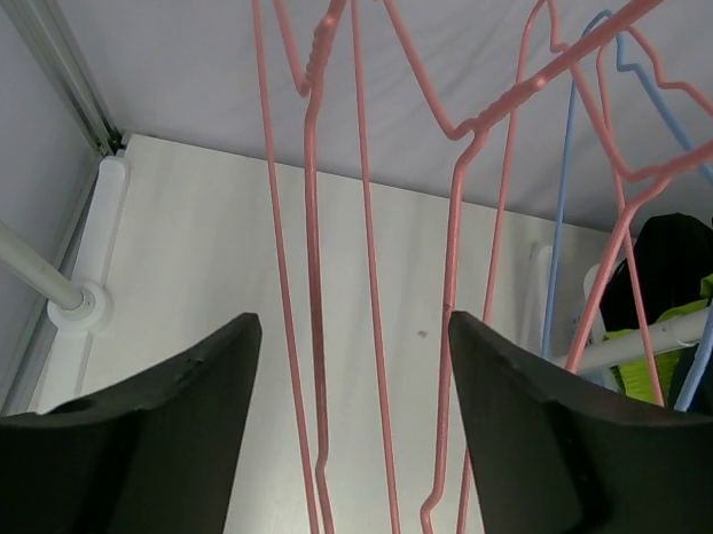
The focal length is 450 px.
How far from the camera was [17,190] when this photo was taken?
446mm

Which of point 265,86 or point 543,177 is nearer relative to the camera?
point 265,86

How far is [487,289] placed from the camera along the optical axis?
0.597m

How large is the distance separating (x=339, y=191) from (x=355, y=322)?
183mm

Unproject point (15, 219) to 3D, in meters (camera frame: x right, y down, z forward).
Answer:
(-0.349, -0.049, 0.450)

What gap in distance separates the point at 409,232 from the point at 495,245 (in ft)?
0.405

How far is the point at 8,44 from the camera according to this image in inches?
15.91

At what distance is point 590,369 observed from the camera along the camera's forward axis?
44.2 cm

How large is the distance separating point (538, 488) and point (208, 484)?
68mm

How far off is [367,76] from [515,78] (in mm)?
149

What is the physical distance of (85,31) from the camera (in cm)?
45.3

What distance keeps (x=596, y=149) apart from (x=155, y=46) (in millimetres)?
505

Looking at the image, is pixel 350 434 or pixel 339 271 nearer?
pixel 350 434

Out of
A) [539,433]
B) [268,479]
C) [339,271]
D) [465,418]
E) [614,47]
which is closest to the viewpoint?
[539,433]

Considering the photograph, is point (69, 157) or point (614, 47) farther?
point (69, 157)

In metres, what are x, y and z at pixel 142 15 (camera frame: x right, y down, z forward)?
(-0.207, -0.244, 0.427)

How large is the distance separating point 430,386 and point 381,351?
2.90 inches

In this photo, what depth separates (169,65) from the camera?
482 millimetres

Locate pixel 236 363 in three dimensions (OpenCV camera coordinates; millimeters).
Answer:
(-32, 26, 118)

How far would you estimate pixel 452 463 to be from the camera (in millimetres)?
509

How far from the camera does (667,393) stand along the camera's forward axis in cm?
40.7

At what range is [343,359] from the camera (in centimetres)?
53.1

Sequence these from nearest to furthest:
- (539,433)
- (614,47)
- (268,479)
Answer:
(539,433)
(614,47)
(268,479)
